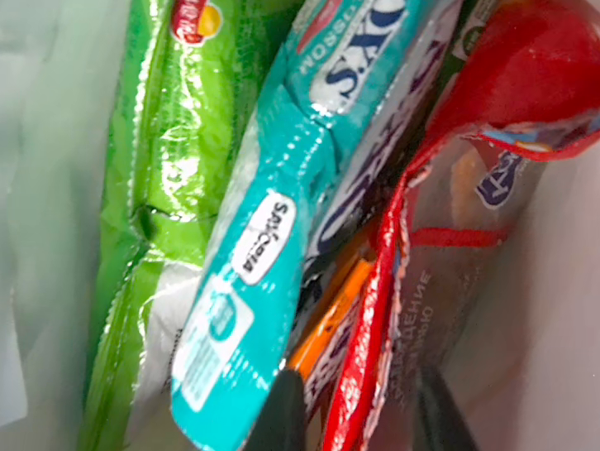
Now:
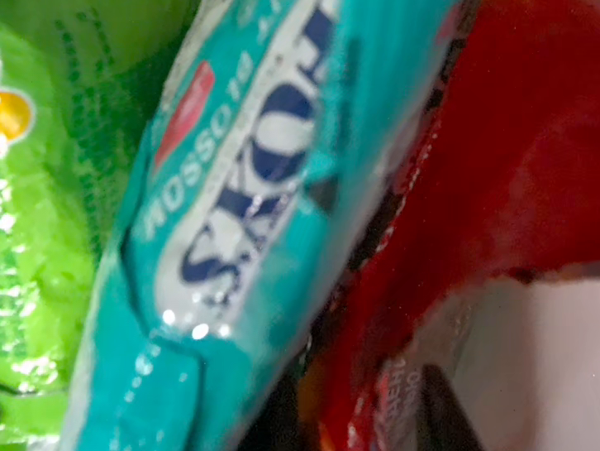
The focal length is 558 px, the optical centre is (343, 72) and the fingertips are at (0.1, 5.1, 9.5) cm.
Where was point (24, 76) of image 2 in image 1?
out of view
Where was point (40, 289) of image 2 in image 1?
[199, 142]
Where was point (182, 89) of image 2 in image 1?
[316, 10]
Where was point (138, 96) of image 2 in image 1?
[269, 34]
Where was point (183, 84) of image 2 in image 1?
[317, 8]
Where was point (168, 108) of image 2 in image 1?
[305, 20]
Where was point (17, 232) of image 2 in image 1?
[197, 97]
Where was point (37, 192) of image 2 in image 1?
[213, 73]
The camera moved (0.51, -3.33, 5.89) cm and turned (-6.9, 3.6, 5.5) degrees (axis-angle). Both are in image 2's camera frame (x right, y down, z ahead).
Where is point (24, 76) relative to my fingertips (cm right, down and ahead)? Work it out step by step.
Match in image 1: out of view, so can't triangulate
Depth by eye ~ 9.8 cm
Right of the camera = (x - centre x) * depth / focal length = (24 - 343) * 9.8 / 558 = -5.6 cm
Down from the camera = (y - centre y) * depth / focal length = (76 - 72) * 9.8 / 558 = 0.1 cm
From the fingertips = (right, down, depth) - fingertips = (-5.6, 0.1, 9.8) - (0.1, 5.1, 9.5) = (-5.7, -5.0, 0.3) cm
If I closed now, would that point be between the fingertips? no
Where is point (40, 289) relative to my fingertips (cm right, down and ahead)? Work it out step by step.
Match in image 1: (199, 142)
Lens distortion: small
With the camera's turn undone = (199, 142) rotated by (6.9, -3.6, -5.5) degrees = (167, 90)
Disparity in y = 90 - 289 = -199 px
Pixels from centre = 90 - 72 = 18 px
Depth = (focal length * move down - pixels from centre * move ahead) / disparity = (558 * (-3.33) - 18 * 5.89) / (-199) = (-1858.14 - 106.02) / (-199) = -1964.16 / (-199) = 9.9 cm
Right of the camera ~ -5.4 cm
Down from the camera ~ 3.6 cm
From the fingertips = (right, down, depth) - fingertips = (-5.4, 3.6, 9.9) - (0.1, 5.1, 9.5) = (-5.5, -1.5, 0.4) cm
If I closed now, would that point be between the fingertips? no
